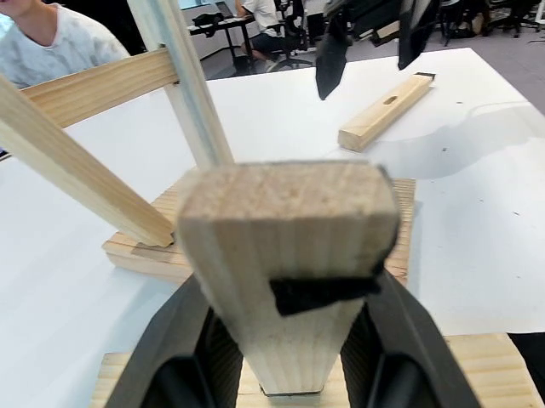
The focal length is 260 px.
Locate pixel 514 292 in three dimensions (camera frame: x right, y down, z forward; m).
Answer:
(0.137, 0.042, 0.151)

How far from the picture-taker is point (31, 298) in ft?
0.66

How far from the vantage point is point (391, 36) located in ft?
0.78

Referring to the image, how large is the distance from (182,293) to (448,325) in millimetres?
146

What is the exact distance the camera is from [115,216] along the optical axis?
180 millimetres

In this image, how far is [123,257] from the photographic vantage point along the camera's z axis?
204 millimetres

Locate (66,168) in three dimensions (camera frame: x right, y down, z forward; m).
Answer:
(-0.122, -0.030, 0.148)

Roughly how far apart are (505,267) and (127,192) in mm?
253

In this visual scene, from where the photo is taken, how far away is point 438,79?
43.0cm

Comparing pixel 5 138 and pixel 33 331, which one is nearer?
pixel 5 138

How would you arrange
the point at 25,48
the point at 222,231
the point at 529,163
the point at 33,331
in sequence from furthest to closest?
the point at 25,48
the point at 529,163
the point at 33,331
the point at 222,231

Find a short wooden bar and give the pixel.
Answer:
(289,220)

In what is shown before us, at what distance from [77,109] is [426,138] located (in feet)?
1.07

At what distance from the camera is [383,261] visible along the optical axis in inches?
1.93

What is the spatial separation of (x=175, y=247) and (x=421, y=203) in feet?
0.67

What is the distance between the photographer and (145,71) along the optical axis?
196 millimetres

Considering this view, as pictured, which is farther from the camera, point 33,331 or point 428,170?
point 428,170

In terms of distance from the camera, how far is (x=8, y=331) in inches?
7.15
